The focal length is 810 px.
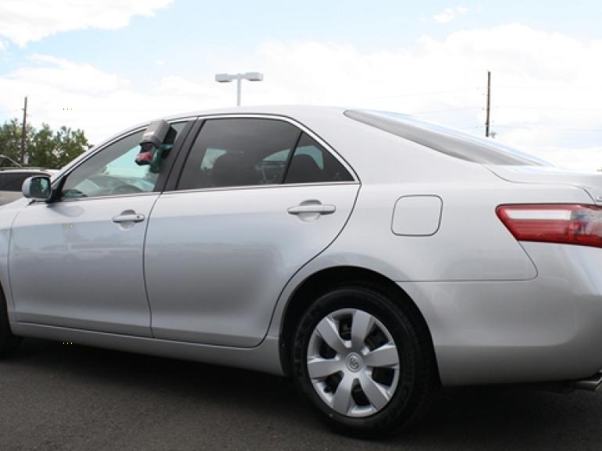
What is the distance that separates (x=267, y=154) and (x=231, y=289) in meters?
0.74

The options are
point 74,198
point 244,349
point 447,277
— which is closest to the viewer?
point 447,277

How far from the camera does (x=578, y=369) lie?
3345mm

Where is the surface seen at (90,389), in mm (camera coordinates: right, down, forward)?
(-1254, 978, 4792)

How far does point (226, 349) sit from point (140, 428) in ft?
1.91

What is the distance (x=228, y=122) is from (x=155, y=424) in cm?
168

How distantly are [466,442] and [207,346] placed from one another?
1425mm

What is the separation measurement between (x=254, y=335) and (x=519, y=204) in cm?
148

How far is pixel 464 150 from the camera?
399cm

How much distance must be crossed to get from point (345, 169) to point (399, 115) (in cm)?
81

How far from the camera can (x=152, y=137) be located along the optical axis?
4701 mm

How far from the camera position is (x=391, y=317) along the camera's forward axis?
11.8ft

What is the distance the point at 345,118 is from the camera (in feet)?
13.6

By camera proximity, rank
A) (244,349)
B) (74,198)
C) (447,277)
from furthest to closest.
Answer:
(74,198)
(244,349)
(447,277)

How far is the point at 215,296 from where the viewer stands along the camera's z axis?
4.20 meters

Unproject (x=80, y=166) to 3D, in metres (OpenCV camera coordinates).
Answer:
(-1.41, -0.38, 5.18)

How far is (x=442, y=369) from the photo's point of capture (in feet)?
11.5

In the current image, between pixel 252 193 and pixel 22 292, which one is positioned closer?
pixel 252 193

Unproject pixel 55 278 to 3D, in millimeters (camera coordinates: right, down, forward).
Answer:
(-1519, 332, 5015)

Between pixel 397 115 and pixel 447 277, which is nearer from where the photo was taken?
pixel 447 277

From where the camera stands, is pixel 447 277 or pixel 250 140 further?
pixel 250 140

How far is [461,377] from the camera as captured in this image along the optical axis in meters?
3.49

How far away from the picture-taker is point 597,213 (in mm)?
3366
